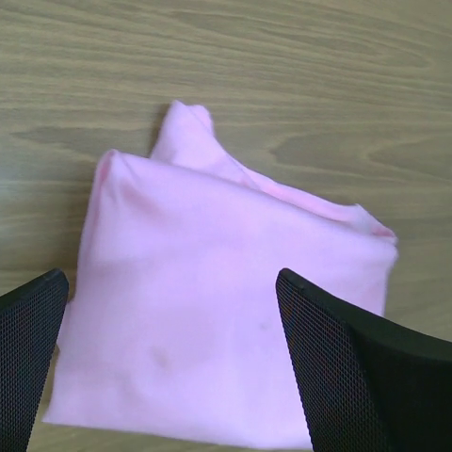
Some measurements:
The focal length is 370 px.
[request] How far must the end effector move forward until its tips are level with the pink shirt at (230,311)? Use a full sentence.
[reply] The forward offset of the pink shirt at (230,311) from the gripper's fingertips along the gripper's axis is 43mm.
[request] Exercise: find the lateral displacement from the fingertips to the pink shirt at (230,311). Use a full sentence.
[reply] In the left-right direction, the pink shirt at (230,311) is displaced from the claw by 39mm to the right.
